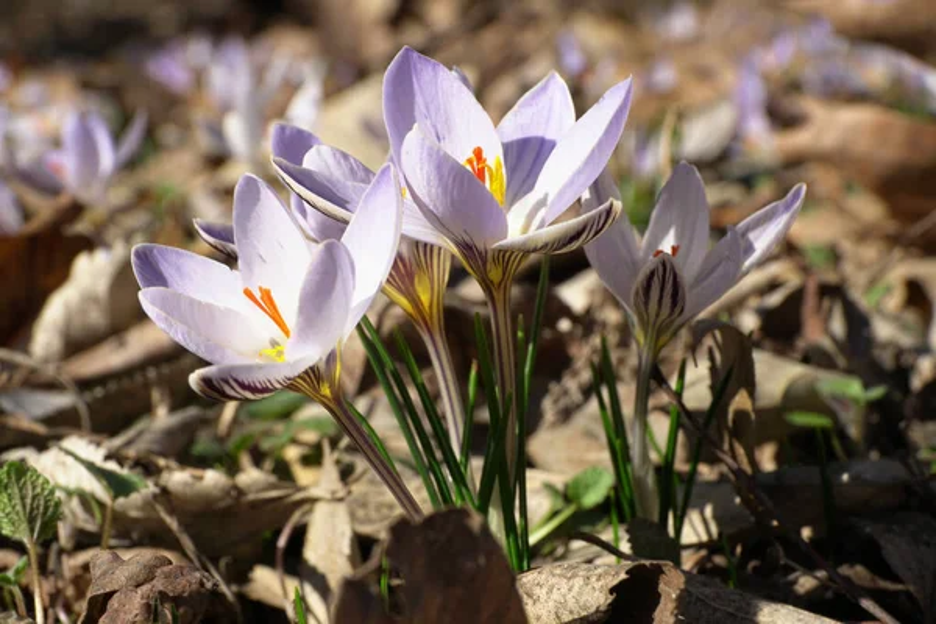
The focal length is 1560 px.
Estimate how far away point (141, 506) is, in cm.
38.9
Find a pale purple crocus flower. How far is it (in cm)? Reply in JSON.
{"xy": [499, 177], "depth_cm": 32.8}
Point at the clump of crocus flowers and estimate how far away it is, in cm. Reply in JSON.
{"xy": [420, 241], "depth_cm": 32.9}
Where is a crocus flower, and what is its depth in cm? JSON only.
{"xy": [676, 281], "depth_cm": 33.0}
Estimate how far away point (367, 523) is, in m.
0.403
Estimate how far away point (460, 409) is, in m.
0.352
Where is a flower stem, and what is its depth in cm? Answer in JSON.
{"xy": [506, 367], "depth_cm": 33.2}
